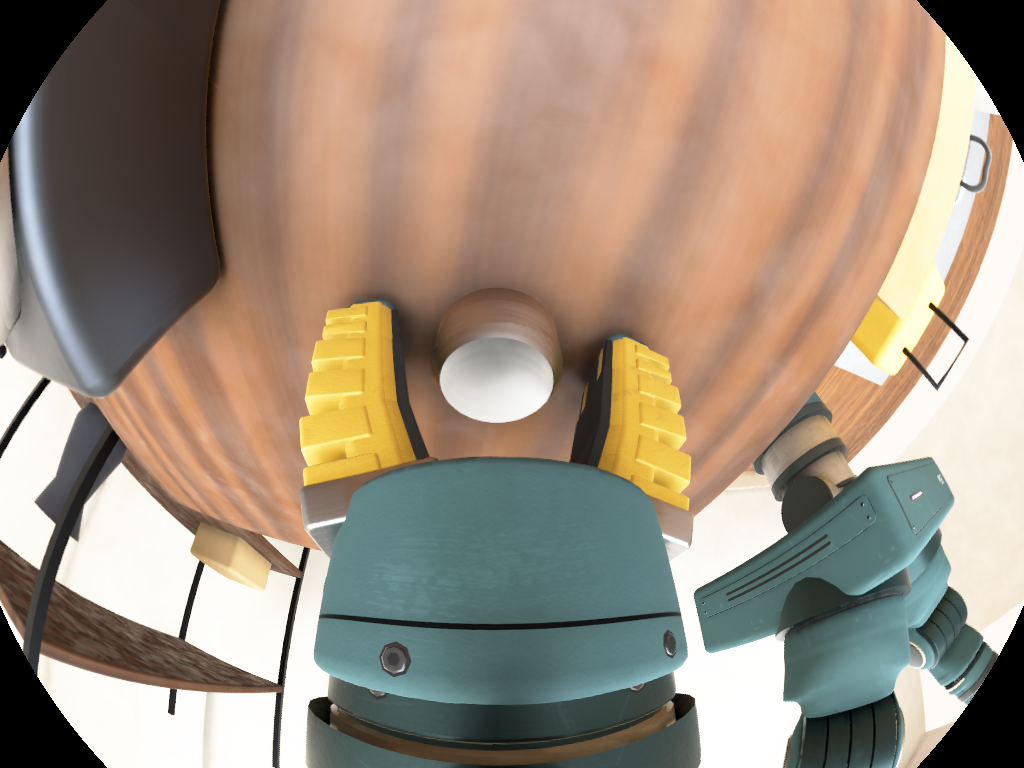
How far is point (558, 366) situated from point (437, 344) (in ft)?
0.127

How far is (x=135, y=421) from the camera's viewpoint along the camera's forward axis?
15.6 centimetres

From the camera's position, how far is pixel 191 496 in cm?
23.8

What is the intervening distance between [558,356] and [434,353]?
1.54 inches

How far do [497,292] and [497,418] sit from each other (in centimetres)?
4.3

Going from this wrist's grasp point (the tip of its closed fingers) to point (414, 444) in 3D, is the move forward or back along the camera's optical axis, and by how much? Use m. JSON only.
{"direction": "back", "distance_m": 0.049}

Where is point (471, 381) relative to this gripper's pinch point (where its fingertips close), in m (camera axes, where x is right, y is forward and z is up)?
(-0.008, -0.013, -0.006)

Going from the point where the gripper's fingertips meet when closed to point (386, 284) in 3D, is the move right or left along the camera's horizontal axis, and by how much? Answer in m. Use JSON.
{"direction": "left", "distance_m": 0.038}

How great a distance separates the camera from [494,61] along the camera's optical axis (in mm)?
61

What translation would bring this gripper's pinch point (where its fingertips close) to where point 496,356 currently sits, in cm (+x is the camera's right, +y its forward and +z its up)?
(0.0, -1.9, 0.1)

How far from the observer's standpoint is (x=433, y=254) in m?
0.100

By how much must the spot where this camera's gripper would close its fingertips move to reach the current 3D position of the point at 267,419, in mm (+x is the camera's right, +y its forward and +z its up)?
(-130, 33, -27)

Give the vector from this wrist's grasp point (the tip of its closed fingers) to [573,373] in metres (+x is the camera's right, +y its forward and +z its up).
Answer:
(0.030, 0.018, -0.003)

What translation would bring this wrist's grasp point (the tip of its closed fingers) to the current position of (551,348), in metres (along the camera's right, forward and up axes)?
(0.017, -0.016, 0.004)

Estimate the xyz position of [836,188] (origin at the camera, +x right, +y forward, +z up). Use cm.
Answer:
(13.1, 7.3, 7.9)

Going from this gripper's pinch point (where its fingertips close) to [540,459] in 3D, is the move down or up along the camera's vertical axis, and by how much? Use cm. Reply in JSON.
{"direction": "down", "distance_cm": 1.8}

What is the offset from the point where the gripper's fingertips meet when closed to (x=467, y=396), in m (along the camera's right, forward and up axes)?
(-0.010, -0.009, -0.011)

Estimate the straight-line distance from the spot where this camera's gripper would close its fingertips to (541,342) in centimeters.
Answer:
2.4

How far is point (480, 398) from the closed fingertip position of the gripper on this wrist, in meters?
0.015

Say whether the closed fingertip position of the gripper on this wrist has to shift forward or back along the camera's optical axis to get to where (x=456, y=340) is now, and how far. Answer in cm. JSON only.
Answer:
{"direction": "back", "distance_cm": 2.1}
